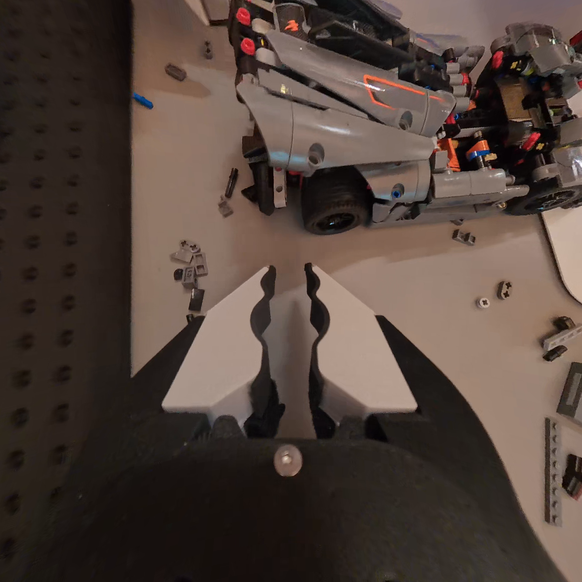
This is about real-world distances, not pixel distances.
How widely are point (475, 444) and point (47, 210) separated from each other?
0.816 ft

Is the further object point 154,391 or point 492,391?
point 492,391

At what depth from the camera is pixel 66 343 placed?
149 mm

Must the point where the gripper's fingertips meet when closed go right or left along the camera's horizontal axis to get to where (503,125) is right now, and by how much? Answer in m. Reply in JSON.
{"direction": "right", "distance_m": 0.145}

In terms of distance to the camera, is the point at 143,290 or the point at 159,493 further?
the point at 143,290

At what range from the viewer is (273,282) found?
0.427 ft

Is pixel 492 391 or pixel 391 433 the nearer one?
pixel 391 433

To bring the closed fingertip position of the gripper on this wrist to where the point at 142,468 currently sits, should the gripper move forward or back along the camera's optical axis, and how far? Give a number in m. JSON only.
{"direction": "back", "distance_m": 0.104}

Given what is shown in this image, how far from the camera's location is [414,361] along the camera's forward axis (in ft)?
0.250

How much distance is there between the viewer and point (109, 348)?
0.157m

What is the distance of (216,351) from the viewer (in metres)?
0.079

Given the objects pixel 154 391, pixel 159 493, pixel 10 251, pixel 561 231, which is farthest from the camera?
pixel 561 231

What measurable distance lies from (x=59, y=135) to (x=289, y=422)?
258 millimetres

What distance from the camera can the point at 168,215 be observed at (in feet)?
0.620

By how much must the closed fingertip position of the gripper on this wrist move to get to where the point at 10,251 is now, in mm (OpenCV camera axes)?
(-182, -10, 5)

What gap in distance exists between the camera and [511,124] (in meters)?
0.161

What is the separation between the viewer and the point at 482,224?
0.198 m

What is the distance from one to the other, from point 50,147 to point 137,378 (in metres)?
0.205

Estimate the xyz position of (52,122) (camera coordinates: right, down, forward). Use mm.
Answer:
(-171, -121, 175)

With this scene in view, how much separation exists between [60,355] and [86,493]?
0.463 feet

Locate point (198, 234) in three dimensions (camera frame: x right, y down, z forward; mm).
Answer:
(-71, -43, 188)

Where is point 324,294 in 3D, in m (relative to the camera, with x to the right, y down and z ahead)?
(0.014, 0.002, 0.106)

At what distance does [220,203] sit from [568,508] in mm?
320

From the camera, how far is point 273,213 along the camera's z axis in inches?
7.61

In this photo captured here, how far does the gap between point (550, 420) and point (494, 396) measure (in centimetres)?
3.8

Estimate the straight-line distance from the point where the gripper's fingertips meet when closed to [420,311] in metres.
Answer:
0.106

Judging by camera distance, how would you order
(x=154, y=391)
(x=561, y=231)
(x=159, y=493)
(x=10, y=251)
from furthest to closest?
(x=561, y=231) → (x=10, y=251) → (x=154, y=391) → (x=159, y=493)
